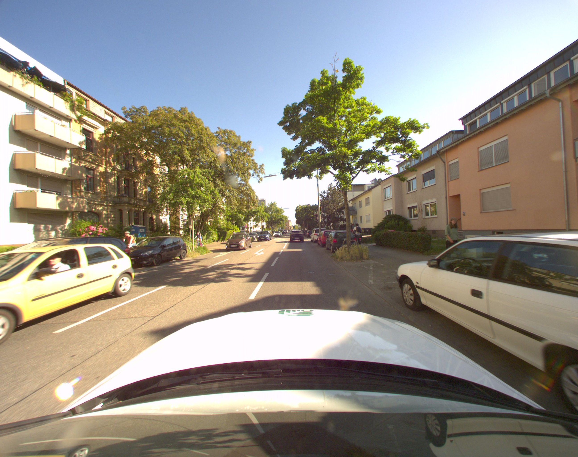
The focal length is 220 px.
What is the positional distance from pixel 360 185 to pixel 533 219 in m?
45.6

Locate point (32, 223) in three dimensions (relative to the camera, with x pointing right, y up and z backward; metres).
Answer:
(-19.38, 0.28, -16.08)

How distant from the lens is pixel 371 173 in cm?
1013

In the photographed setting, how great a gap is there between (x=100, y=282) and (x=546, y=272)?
24.6ft

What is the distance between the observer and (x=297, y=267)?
8782mm

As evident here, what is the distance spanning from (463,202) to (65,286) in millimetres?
22483

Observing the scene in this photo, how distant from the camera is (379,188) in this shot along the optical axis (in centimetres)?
3765

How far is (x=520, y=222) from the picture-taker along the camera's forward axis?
13.0m

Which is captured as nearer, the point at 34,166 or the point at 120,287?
the point at 120,287

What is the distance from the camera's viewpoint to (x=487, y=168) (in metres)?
15.2

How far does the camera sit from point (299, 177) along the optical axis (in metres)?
10.7

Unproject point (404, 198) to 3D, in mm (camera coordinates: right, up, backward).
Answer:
(13769, 3497, -26696)

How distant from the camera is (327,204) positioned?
45527mm

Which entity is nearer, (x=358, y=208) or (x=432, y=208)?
(x=432, y=208)

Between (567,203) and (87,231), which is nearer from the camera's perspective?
(567,203)

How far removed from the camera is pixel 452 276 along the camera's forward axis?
290cm

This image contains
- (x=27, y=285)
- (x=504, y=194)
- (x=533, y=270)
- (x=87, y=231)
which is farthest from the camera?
(x=87, y=231)

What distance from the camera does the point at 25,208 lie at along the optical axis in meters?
15.6

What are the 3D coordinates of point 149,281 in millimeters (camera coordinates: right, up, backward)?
(-4809, -1792, -7233)

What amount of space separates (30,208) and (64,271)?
697 inches

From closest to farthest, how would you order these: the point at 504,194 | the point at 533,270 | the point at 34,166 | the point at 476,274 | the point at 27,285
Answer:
1. the point at 533,270
2. the point at 476,274
3. the point at 27,285
4. the point at 504,194
5. the point at 34,166

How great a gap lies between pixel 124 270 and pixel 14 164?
18580 millimetres

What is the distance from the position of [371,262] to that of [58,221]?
961 inches
